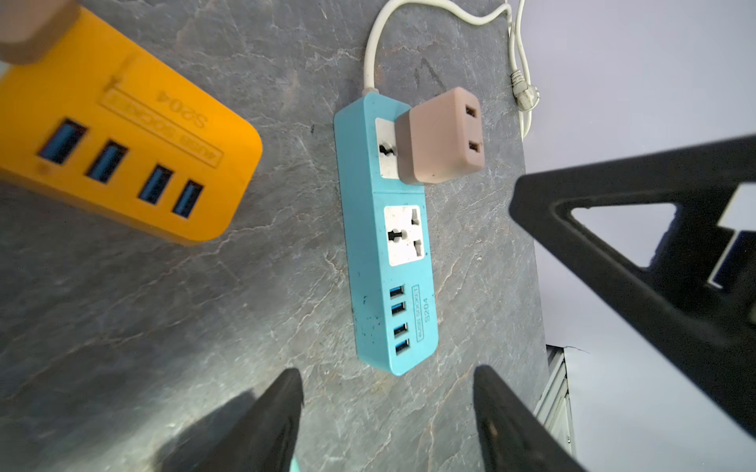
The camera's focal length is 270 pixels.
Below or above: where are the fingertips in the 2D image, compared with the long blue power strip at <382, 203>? The fingertips appear below the long blue power strip at <382, 203> in the 2D image.
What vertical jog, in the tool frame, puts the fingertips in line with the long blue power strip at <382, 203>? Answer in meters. Move the gripper 0.032 meters up.
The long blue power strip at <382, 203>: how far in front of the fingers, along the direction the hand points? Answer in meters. Something like 0.085 meters.
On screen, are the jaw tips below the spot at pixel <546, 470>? No.
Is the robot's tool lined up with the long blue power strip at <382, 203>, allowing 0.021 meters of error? no
